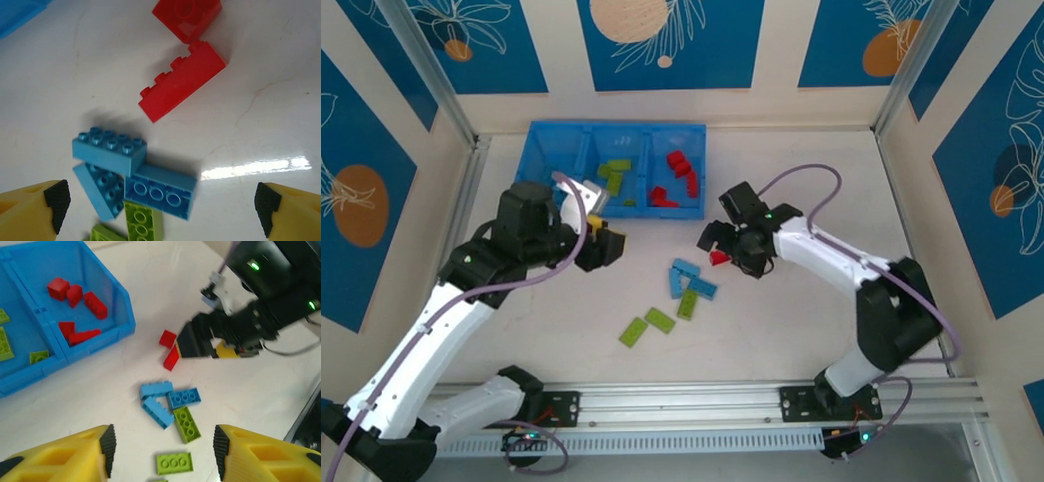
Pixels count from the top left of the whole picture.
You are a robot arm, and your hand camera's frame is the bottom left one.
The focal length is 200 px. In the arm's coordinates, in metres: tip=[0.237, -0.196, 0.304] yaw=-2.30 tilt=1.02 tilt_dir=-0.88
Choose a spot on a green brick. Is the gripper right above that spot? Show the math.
Green brick: at (186, 424)
Going straight down, the gripper lands at: (125, 469)
Offset right in the image ≈ 0.109 m
Offset up in the image ≈ 0.078 m
Image right, in the arm's axes = (cos(yaw), sin(yaw)) = (cos(-2.30), sin(-2.30)) = (-0.666, -0.746)
Image up, in the arm's axes = (-sin(yaw), cos(yaw)) = (0.746, -0.666)
Move = offset right × image right + offset up × image up = 0.109 × (-0.666, -0.746) + 0.078 × (0.746, -0.666) = (-0.014, -0.133) m
Target = tip + move = (0.237, -0.196) + (-0.014, -0.133) = (0.223, -0.329) m
Length of the move = √((-0.014)² + (-0.133)²) = 0.134 m
Lined up (within 0.02 m)? 0.134 ≥ 0.02, so no
